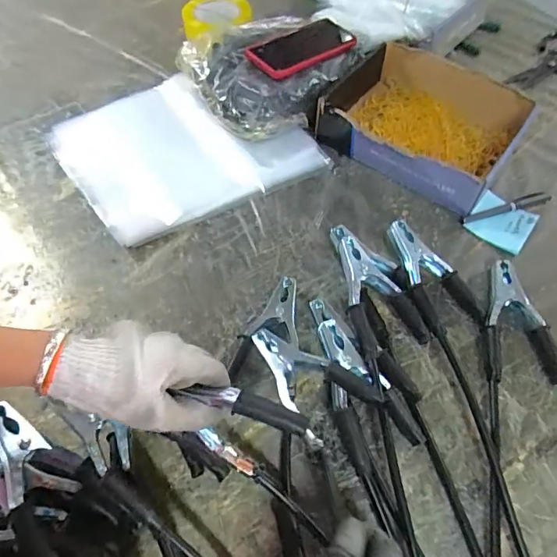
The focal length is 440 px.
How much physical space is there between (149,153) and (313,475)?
0.47 meters

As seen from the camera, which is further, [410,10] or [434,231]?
[410,10]

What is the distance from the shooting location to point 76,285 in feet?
1.77

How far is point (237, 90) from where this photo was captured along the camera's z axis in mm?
624

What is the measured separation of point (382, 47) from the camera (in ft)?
2.17

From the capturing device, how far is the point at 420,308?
0.48 meters

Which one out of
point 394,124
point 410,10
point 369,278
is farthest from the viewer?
point 410,10

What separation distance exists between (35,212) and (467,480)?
2.004 feet

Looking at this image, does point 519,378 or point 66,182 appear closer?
point 519,378

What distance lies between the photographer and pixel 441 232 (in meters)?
0.58

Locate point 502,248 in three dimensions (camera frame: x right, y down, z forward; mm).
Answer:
(284, -38, 559)

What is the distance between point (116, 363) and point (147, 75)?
592mm

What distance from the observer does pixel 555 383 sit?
1.554 ft

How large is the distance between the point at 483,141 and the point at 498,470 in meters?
0.44

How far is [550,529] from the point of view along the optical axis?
408 mm

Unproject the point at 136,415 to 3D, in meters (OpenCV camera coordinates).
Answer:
(-0.106, 0.102, 0.331)

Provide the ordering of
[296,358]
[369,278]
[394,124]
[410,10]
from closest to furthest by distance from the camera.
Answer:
[296,358] → [369,278] → [394,124] → [410,10]

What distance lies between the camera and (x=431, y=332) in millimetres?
471

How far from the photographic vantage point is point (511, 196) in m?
0.59

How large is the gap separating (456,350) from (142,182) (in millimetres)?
454

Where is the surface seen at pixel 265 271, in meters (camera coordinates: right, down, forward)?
(-0.016, -0.009, 0.545)

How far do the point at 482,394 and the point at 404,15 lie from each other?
24.42 inches

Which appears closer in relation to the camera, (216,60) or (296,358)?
(296,358)
